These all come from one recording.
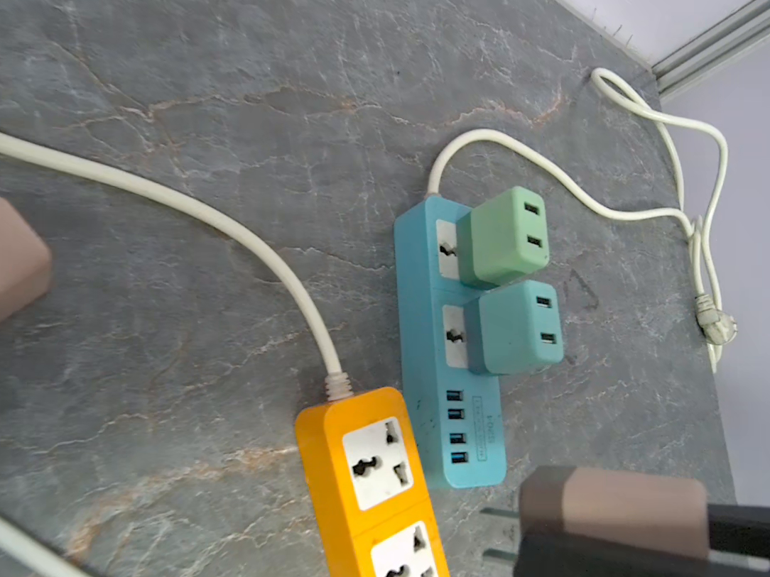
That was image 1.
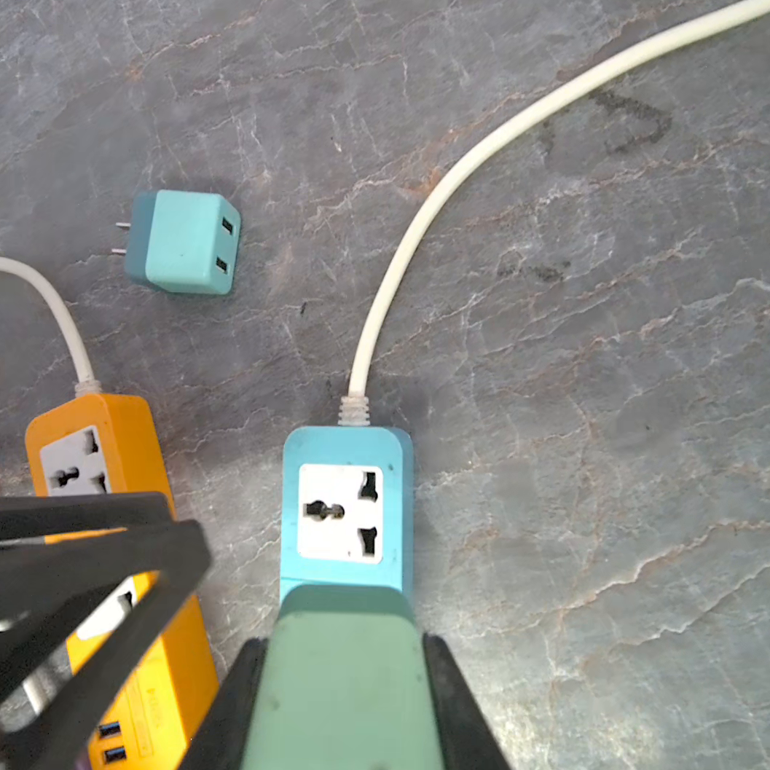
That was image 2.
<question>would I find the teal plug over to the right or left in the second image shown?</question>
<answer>left</answer>
